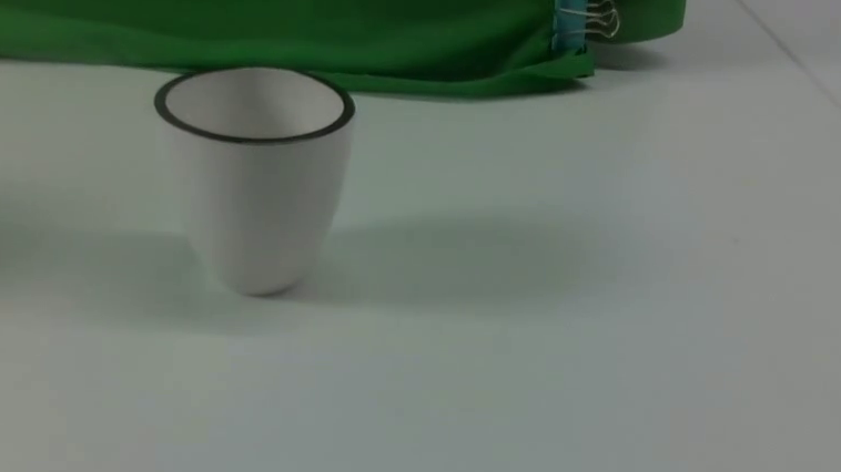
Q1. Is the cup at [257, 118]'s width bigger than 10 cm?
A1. no

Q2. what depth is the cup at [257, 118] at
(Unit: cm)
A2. 41.9

